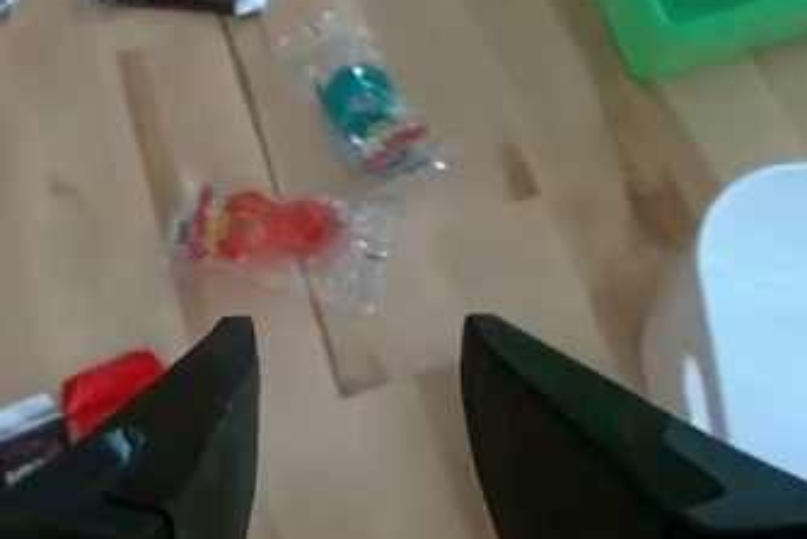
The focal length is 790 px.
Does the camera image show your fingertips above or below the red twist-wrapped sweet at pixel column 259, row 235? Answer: below
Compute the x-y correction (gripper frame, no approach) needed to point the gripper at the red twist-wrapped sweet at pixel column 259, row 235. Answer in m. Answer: left: 0.027 metres, down: 0.044 metres
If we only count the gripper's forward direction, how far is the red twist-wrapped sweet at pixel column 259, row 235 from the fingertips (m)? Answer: 0.160 metres
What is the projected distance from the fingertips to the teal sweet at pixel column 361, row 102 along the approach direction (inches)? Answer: 7.4 inches
